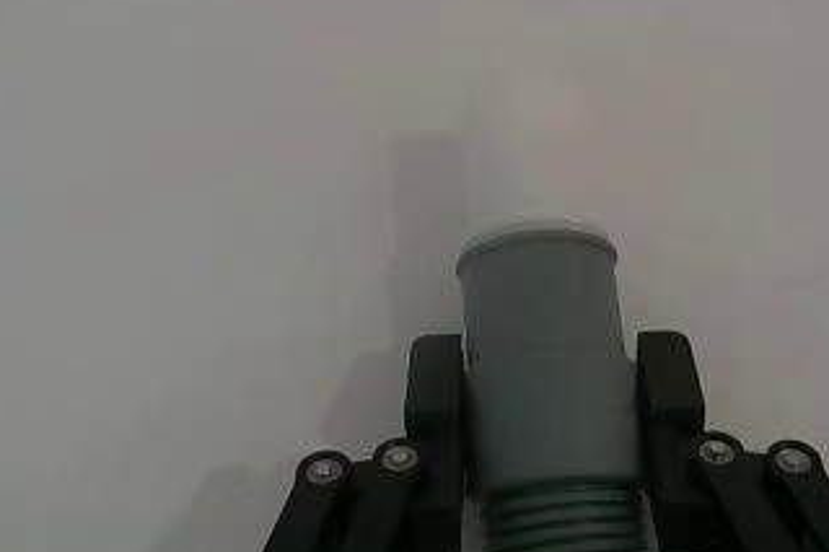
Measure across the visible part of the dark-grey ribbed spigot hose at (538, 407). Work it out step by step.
Real size ≈ 2.5 cm
Endpoints: (473, 414), (635, 399)
Size in the image = sqrt((635 - 473)^2 + (414 - 399)^2) = 163 px
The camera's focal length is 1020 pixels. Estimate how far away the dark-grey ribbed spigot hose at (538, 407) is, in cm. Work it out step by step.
Distance from the camera = focal length * real size / size in the image = 1020 * 2.5 / 163 = 15.6 cm
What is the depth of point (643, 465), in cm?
15.5
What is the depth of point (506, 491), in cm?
15.2
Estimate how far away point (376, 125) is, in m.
0.214
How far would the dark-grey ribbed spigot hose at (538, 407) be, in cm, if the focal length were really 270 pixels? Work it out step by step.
Distance from the camera = focal length * real size / size in the image = 270 * 2.5 / 163 = 4.1 cm
